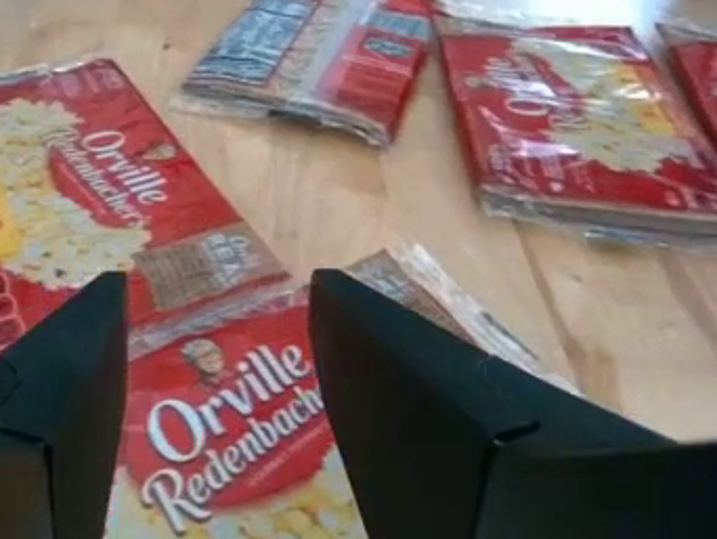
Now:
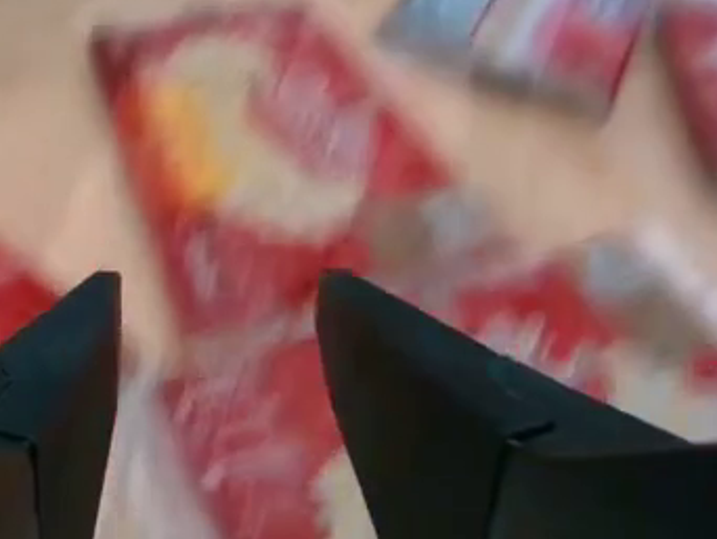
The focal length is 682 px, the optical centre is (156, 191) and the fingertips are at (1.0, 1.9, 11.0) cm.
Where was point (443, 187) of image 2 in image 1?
[228, 224]
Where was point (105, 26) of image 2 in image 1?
out of view
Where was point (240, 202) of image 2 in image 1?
[29, 257]
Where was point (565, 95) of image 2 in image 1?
[351, 128]
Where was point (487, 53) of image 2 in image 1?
[281, 94]
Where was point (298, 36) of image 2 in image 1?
[104, 92]
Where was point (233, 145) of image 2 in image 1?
[29, 203]
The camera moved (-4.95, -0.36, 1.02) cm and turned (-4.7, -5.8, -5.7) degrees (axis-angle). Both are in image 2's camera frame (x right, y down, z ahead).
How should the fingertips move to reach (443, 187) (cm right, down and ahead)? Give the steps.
Match in image 1: (228, 224)
Lens distortion: small
With the camera's turn undone = (228, 224) rotated by (4.7, 5.8, 5.7) degrees = (298, 179)
Shift in x = 298 - 443 = -145 px
Pixels from centre = 298 - 156 = 142 px
Depth = (focal length * move right - pixels from centre * move ahead) / shift = (682 * (-4.95) - 142 * 1.02) / (-145) = (-3375.9 - 144.84) / (-145) = -3520.74 / (-145) = 24.3 cm
Right of the camera = (x - centre x) * depth / focal length = (443 - 156) * 24.3 / 682 = 10.2 cm
Down from the camera = (y - centre y) * depth / focal length = (187 - 191) * 24.3 / 682 = -0.1 cm
Offset = (right, down, depth) - fingertips = (10.2, -0.1, 24.3) - (1.0, 1.9, 11.0) = (9.2, -2.0, 13.3) cm
Between the fingers? no
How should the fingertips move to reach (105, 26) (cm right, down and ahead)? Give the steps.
Match in image 1: out of view, so can't triangulate
Depth by eye ~ 30.7 cm
Right of the camera = (x - centre x) * depth / focal length = (105 - 156) * 30.7 / 682 = -2.3 cm
Down from the camera = (y - centre y) * depth / focal length = (26 - 191) * 30.7 / 682 = -7.4 cm
Offset = (right, down, depth) - fingertips = (-2.3, -7.4, 30.7) - (1.0, 1.9, 11.0) = (-3.3, -9.3, 19.7) cm
Between the fingers? no
